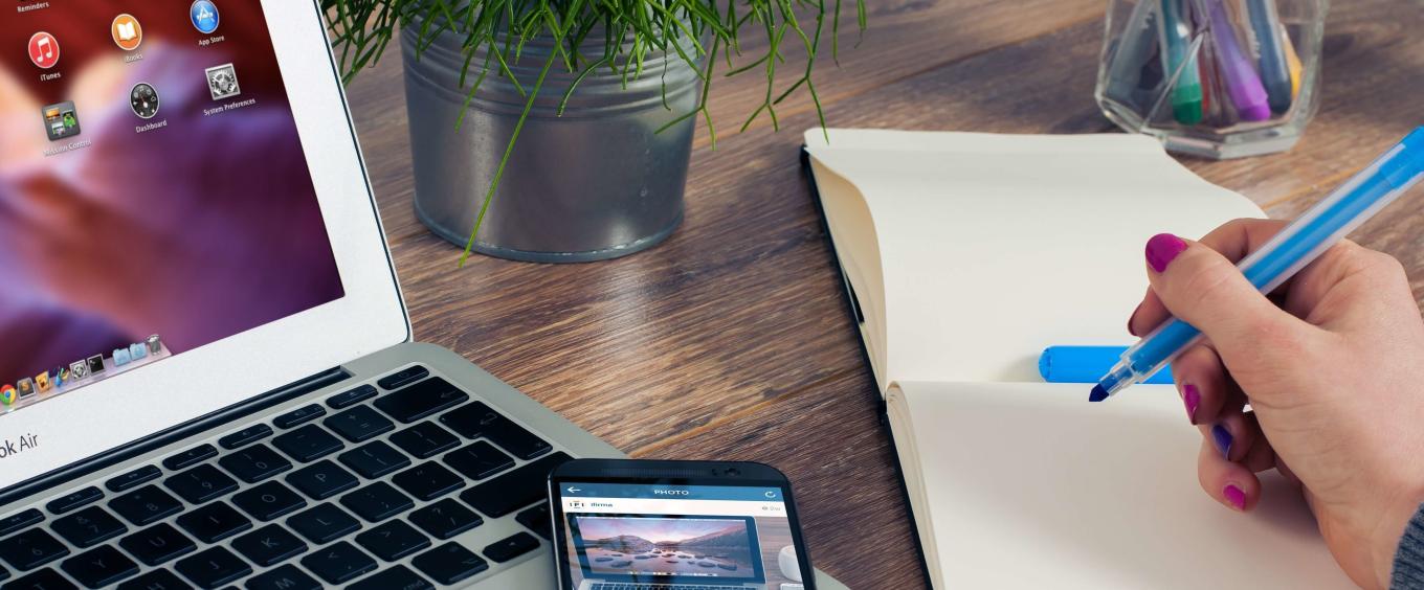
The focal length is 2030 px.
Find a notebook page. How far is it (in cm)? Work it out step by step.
Position in the image: (1013, 241)
Edge pixels: (829, 214), (1261, 214)
Size in the image = 1261 - 829 = 432 px
Physical size ≈ 15.4 cm
Distance = focal length · physical size / size in the image = 2030 · 15.4 / 432 = 72.4 cm
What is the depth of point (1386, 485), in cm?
56.5
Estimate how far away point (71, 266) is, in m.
0.555
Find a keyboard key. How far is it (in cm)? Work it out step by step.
Position in the image: (514, 488)
Edge pixels: (470, 505), (570, 458)
Size in the image = √((570 - 470)² + (505 - 458)²) = 110 px
Physical size ≈ 3.0 cm
Distance = focal length · physical size / size in the image = 2030 · 3.0 / 110 = 55.4 cm
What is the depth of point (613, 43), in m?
0.650
